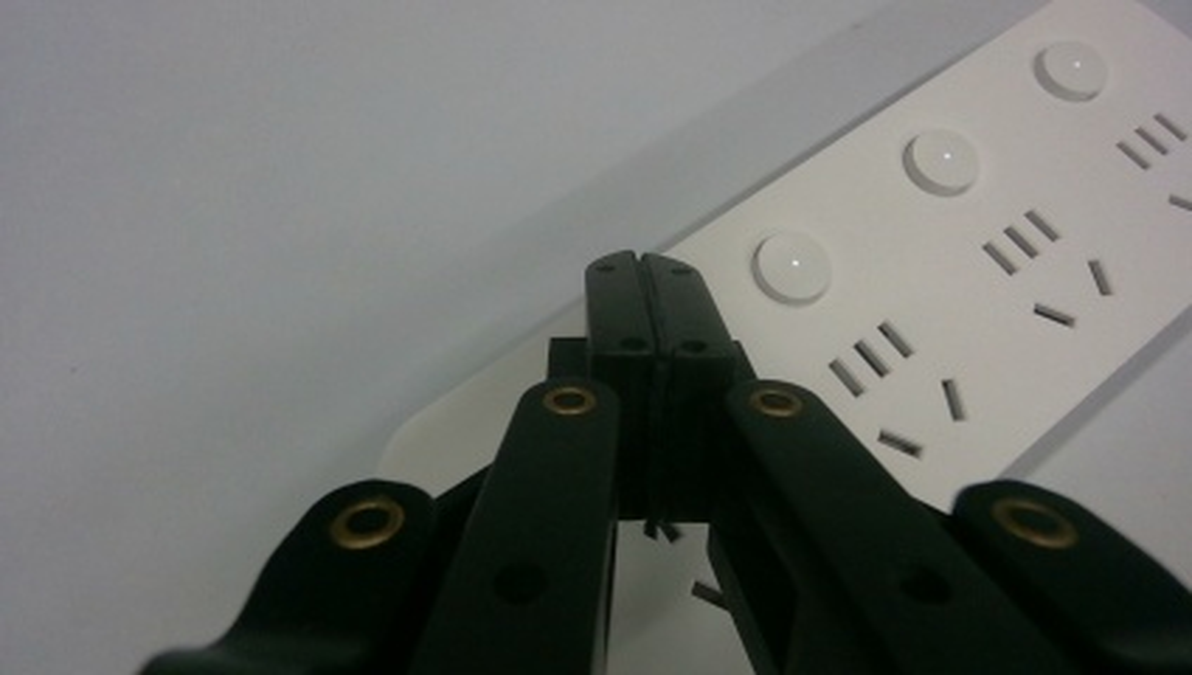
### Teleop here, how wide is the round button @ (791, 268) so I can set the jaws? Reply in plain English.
roughly 1.5 cm

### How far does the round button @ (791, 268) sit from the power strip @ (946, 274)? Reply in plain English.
approx 3.1 cm

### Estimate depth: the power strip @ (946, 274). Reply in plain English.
Its depth is about 11.8 cm.

